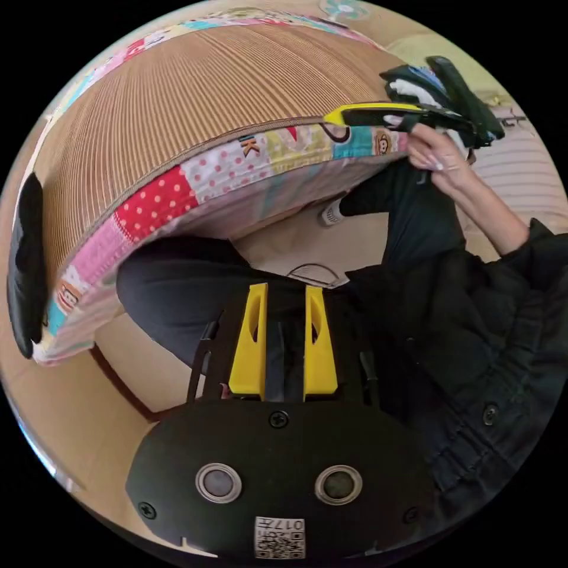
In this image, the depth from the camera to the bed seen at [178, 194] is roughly 16.7 cm.
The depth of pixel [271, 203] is 30.4 cm.
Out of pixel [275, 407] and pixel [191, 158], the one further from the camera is pixel [191, 158].
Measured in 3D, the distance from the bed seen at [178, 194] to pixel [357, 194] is 54.5 cm.
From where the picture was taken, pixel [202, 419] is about 4.3 cm away.
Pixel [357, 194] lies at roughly 49.5 cm from the camera.
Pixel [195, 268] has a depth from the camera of 21.0 cm.
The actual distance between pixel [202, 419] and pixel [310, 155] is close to 31.5 cm.
